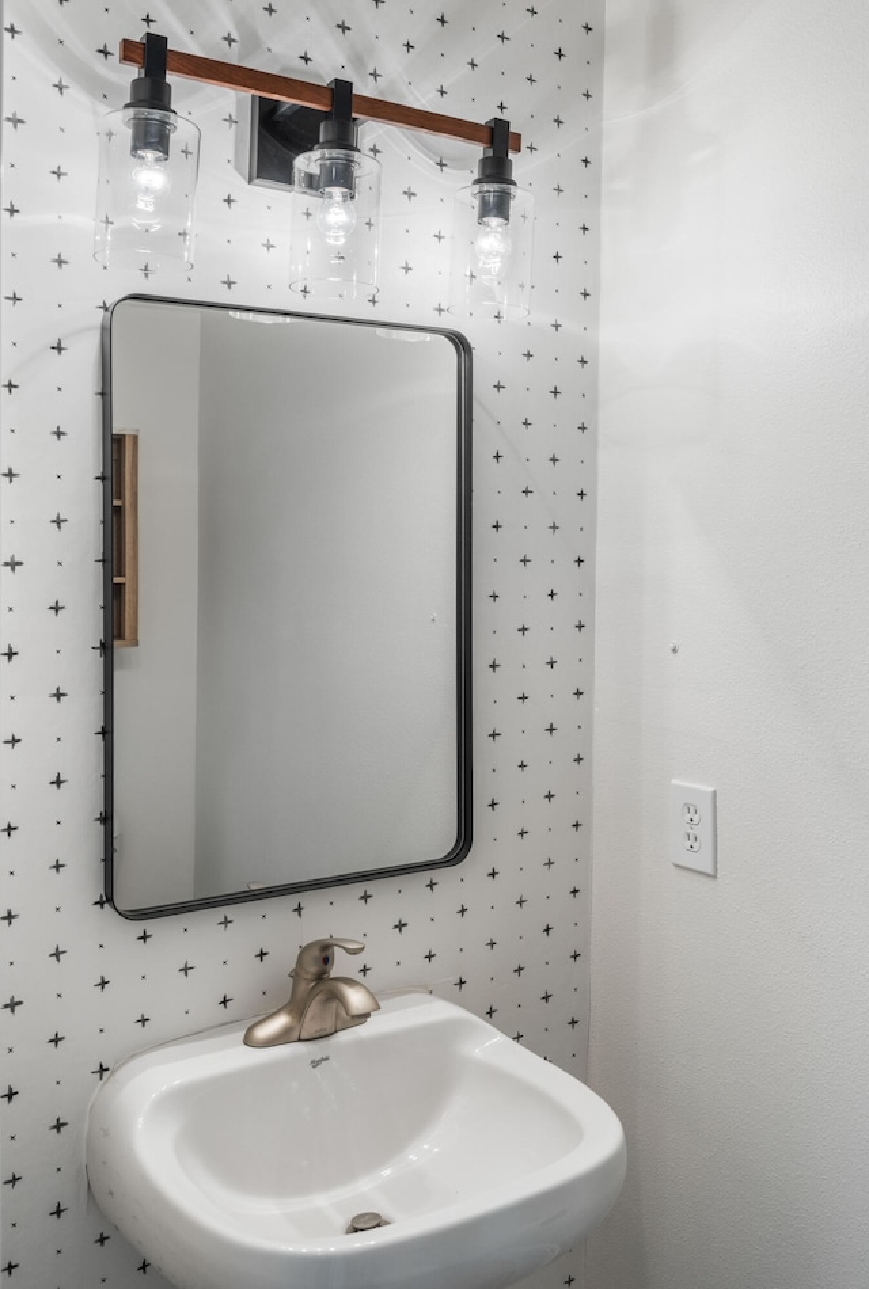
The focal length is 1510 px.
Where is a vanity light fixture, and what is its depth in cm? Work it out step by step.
Position in the image: (321, 181)
Edge pixels: (113, 128), (528, 238)
Span in the image = sqrt((528 - 113)**2 + (238 - 128)**2) = 429 px
Actual span ~ 50.2 cm
Depth = focal length * actual span / span in the image = 1510 * 50.2 / 429 = 176.7 cm
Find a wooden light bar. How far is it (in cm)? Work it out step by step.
Position in the image: (314, 97)
Edge pixels: (121, 50), (520, 145)
Span in the image = sqrt((520 - 121)**2 + (145 - 50)**2) = 410 px
Actual span ~ 46.5 cm
Depth = focal length * actual span / span in the image = 1510 * 46.5 / 410 = 171.3 cm
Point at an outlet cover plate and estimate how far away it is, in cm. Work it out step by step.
Position in the image: (693, 826)
Edge pixels: (687, 783), (699, 871)
Span in the image = sqrt((699 - 687)**2 + (871 - 783)**2) = 89 px
Actual span ~ 11.4 cm
Depth = focal length * actual span / span in the image = 1510 * 11.4 / 89 = 193.4 cm
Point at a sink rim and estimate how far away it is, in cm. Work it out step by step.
Position in the image: (417, 1227)
Edge pixels: (87, 1133), (621, 1145)
Span in the image = sqrt((621 - 87)**2 + (1145 - 1133)**2) = 534 px
Actual span ~ 56.9 cm
Depth = focal length * actual span / span in the image = 1510 * 56.9 / 534 = 160.9 cm
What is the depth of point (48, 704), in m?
1.697
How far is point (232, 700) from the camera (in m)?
1.808
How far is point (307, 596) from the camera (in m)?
1.862
